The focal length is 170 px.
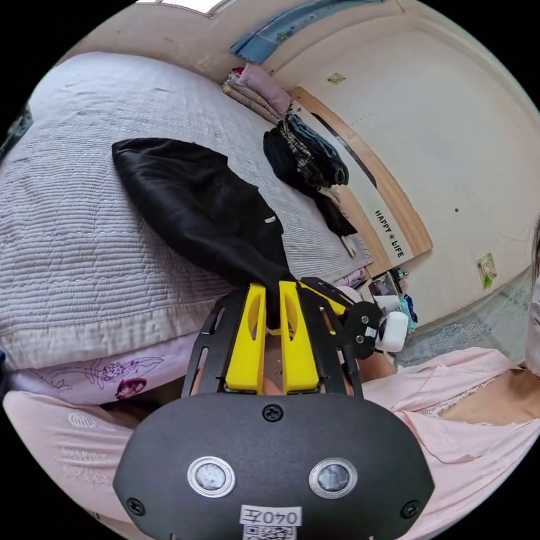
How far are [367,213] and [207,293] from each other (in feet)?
4.455

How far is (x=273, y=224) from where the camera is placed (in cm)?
48.8

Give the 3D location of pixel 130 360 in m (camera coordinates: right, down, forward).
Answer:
(-0.197, 0.123, 0.177)

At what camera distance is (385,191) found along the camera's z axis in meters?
1.136

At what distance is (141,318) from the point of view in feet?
0.695

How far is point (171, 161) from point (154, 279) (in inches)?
10.74

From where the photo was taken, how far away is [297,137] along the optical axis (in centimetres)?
80.7

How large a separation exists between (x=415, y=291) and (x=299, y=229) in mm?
1147

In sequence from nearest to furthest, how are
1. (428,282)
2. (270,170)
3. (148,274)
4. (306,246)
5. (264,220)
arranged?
1. (148,274)
2. (264,220)
3. (306,246)
4. (270,170)
5. (428,282)

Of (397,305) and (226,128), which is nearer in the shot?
(226,128)

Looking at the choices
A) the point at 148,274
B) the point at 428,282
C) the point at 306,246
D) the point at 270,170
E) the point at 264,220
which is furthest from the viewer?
the point at 428,282

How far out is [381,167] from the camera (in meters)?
1.135

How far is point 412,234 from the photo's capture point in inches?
41.31

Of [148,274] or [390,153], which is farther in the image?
[390,153]

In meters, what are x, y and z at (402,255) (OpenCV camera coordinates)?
(1.012, -0.123, 1.089)

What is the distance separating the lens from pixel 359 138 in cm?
121.5

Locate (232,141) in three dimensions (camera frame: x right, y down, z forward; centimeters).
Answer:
(-18.6, -61.4, 69.8)

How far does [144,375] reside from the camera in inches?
7.17

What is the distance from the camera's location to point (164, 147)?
0.307m

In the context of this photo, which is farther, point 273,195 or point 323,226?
point 323,226

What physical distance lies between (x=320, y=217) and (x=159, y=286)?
0.966 metres

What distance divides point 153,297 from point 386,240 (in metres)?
1.436

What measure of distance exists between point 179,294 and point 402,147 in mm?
1863
